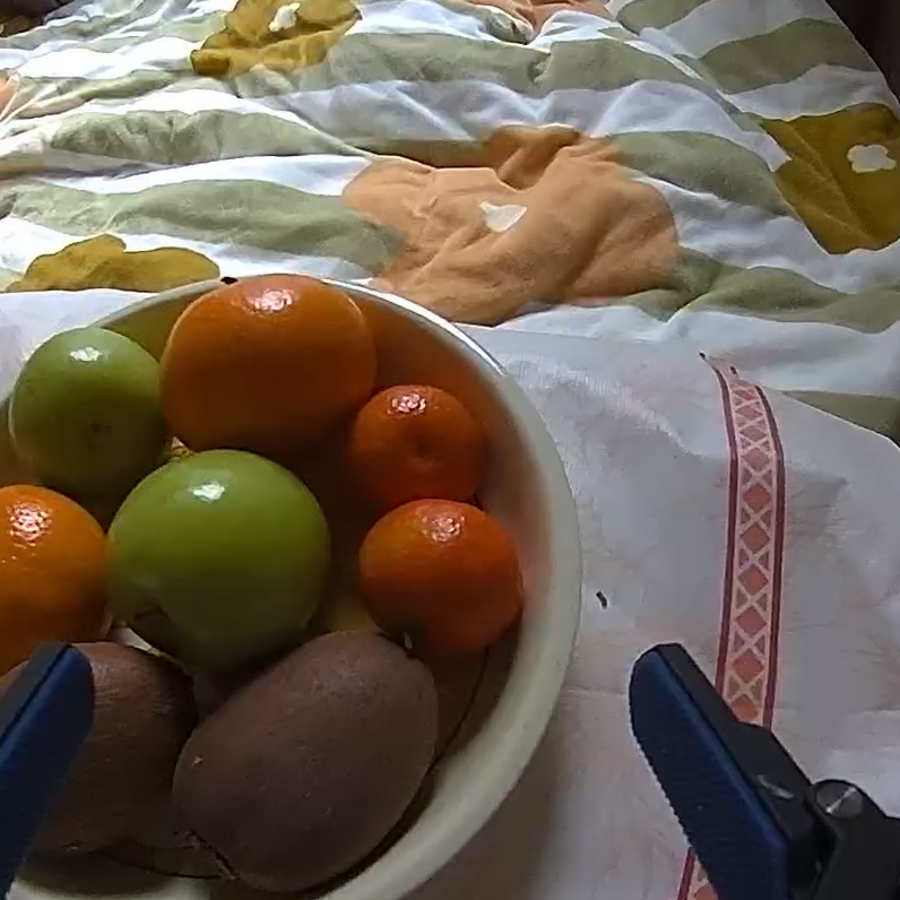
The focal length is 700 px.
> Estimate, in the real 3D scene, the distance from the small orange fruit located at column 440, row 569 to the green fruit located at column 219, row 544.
approximately 48mm
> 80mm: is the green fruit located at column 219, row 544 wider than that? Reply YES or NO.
NO
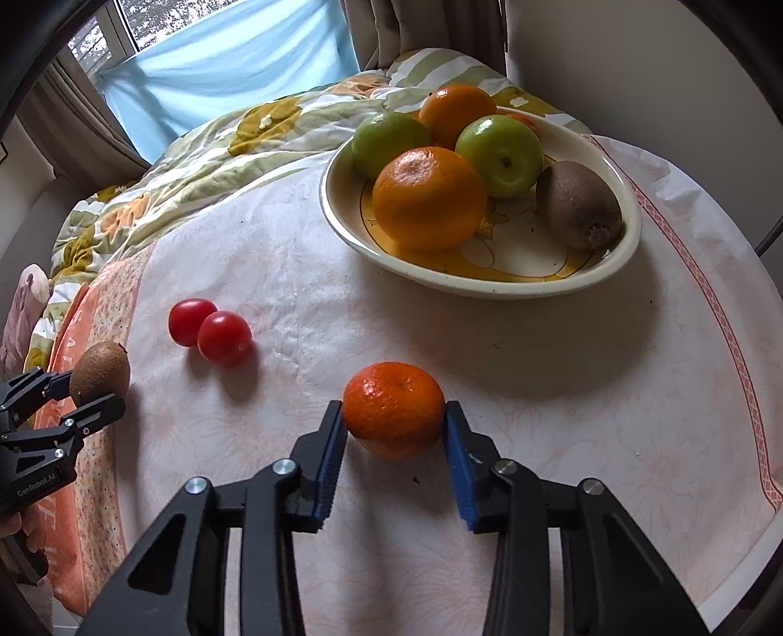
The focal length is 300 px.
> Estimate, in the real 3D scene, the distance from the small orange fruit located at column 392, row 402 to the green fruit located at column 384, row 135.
approximately 155mm
